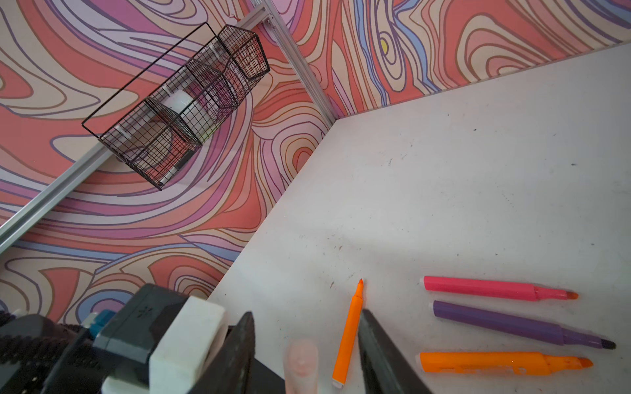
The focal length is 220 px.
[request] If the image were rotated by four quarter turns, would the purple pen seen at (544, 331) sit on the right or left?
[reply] right
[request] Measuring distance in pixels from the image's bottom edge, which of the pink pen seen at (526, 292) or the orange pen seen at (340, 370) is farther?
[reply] the pink pen
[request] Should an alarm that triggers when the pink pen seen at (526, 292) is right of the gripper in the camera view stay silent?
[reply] no
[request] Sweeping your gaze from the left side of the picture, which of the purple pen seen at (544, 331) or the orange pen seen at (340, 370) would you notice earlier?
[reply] the orange pen
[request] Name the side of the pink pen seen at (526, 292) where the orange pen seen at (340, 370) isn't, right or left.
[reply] right
